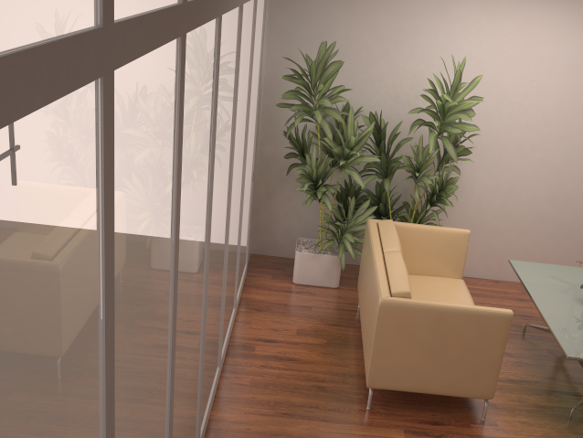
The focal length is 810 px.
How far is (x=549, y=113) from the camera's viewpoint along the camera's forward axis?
7.50 metres

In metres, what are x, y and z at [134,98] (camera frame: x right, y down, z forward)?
(-0.40, -0.30, 2.16)

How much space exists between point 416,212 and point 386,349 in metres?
2.48

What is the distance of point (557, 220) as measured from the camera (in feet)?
25.5

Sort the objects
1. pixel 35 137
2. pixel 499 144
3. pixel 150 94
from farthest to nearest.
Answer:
pixel 499 144, pixel 150 94, pixel 35 137

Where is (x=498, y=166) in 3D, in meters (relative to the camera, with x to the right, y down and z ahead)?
(1.94, -0.48, 7.65)

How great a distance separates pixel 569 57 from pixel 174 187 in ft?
17.9

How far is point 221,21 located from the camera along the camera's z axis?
3.85 metres

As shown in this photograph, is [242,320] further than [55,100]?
Yes

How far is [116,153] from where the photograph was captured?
2002 millimetres

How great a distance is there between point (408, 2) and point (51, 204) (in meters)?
6.22

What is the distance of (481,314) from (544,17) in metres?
3.38

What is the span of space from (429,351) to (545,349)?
1814 mm

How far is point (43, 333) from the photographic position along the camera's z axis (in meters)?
1.51

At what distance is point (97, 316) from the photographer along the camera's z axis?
1.92 metres

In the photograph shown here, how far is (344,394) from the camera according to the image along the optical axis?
5.42m

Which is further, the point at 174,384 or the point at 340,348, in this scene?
the point at 340,348

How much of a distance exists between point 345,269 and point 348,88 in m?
1.68

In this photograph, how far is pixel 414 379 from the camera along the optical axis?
5.17m

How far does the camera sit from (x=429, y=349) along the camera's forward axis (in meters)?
5.11

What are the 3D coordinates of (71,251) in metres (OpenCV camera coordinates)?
(-0.45, 0.07, 1.67)

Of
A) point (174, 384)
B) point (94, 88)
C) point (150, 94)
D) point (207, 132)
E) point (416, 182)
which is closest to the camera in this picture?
point (94, 88)

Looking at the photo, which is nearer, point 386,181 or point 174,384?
point 174,384
